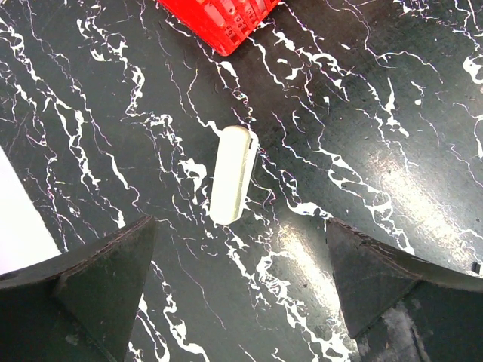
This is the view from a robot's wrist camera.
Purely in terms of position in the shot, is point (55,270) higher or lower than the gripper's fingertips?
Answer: lower
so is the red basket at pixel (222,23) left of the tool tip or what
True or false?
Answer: true
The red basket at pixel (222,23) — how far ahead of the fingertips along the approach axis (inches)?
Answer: 8.4 inches
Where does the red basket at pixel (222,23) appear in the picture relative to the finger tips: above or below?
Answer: above
